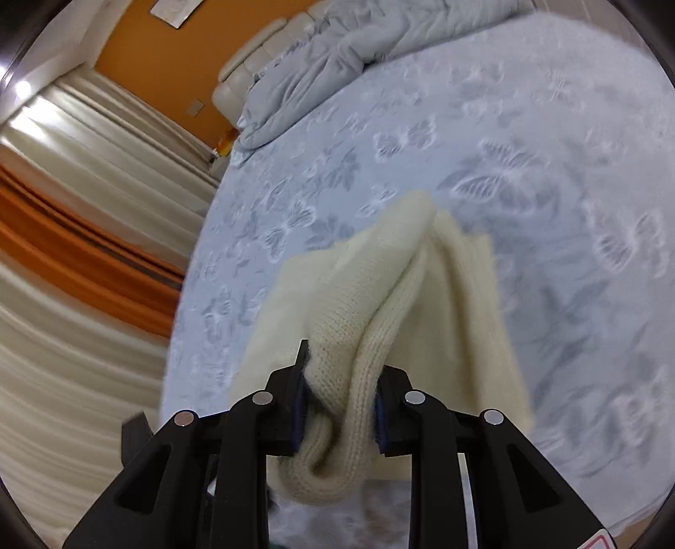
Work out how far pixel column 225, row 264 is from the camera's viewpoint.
It's about 61.5 cm away.

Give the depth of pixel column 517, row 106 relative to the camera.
It's about 26.7 cm away.

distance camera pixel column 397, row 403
Around 7.9 cm.

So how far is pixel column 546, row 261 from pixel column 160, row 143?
Around 232.7 cm, point to point.

